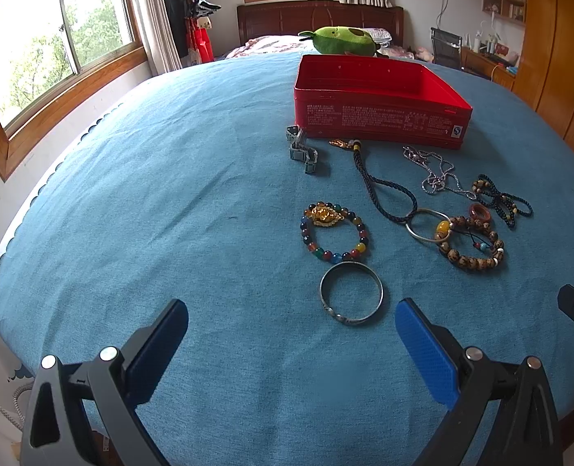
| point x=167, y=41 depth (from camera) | 1410 mm. |
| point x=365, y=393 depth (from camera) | 136 mm. |
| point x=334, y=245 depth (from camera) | 210 mm. |
